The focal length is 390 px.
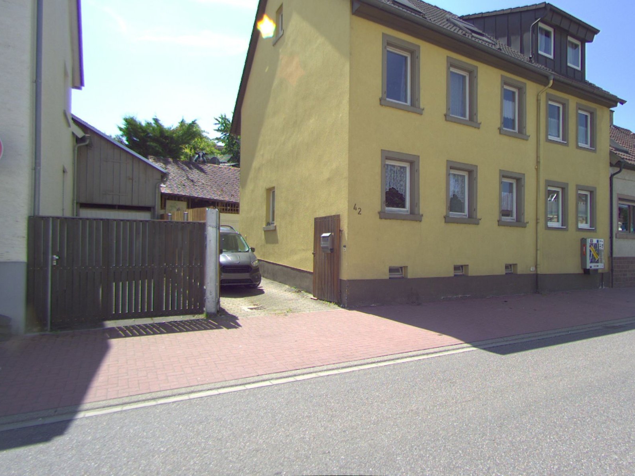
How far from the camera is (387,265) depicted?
32.2 feet

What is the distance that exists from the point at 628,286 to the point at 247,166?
48.3 feet

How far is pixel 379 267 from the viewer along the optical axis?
9.34m

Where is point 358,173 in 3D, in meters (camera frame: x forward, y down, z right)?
(9.15, -1.45, 0.96)

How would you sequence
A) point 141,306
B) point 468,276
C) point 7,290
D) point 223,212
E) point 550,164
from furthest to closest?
1. point 223,212
2. point 550,164
3. point 468,276
4. point 141,306
5. point 7,290

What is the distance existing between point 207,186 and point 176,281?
43.2 ft

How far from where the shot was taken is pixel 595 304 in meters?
9.88

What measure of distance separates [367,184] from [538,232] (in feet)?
22.5

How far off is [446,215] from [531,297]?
327 cm

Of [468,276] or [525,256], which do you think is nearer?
[468,276]

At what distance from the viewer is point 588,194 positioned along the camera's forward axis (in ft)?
45.0

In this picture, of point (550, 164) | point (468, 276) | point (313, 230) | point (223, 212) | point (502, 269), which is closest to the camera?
point (313, 230)

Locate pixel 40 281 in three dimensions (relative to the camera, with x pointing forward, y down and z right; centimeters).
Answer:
(651, 66, -438)

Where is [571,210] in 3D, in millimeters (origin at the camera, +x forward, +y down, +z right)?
(13127, -936, 8878)

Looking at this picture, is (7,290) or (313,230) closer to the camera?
(7,290)

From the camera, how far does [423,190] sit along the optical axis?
395 inches

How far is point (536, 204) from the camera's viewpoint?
12.2 meters

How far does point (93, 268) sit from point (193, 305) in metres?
1.75

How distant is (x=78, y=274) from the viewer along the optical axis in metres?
6.71

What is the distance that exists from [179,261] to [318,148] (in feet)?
15.0

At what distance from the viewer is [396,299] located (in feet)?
31.4

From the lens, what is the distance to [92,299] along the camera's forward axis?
6.81 m

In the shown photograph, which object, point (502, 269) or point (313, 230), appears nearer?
point (313, 230)
